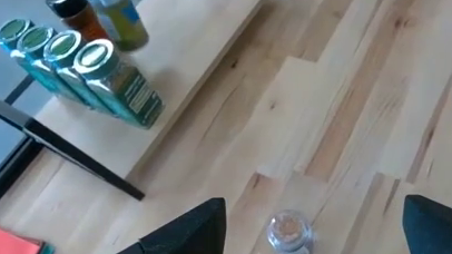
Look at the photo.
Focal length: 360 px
**Is the green-lidded spice jar at 38,36 less than 90 cm from where the fingers end? Answer yes or no.**
yes

